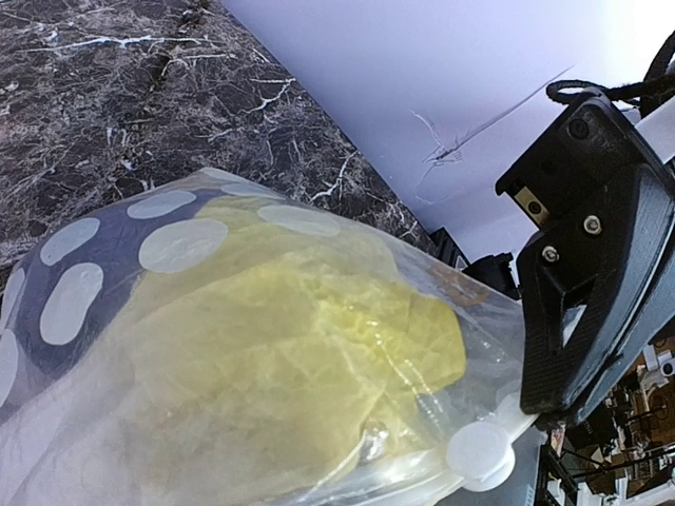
<question>Let me know the depth of the surface at (372,174).</question>
<answer>Roughly 62 cm.</answer>
<question>Let me know the depth of the surface at (148,158).</question>
<answer>Roughly 33 cm.</answer>
<question>Let me know the depth of the surface at (138,194).</question>
<answer>Roughly 31 cm.</answer>
